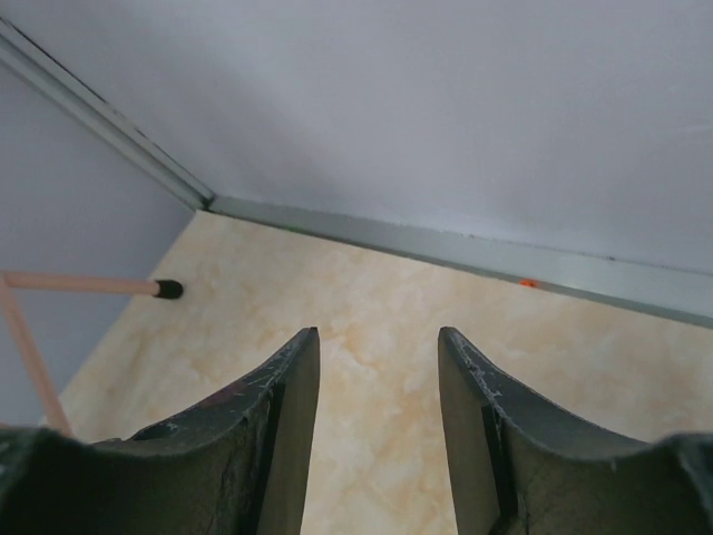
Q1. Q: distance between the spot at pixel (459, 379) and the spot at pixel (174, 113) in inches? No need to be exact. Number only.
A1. 17

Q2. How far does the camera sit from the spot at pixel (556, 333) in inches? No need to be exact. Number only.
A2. 9

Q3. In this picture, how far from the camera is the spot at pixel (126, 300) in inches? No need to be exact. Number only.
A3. 22

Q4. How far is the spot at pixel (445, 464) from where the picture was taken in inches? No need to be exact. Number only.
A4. 9

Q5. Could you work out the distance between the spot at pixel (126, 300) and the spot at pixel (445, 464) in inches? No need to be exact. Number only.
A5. 18

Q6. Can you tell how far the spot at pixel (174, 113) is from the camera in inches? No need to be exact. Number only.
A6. 18

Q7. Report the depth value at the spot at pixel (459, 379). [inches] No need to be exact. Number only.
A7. 4

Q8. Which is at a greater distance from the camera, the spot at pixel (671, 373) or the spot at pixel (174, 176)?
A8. spot at pixel (174, 176)

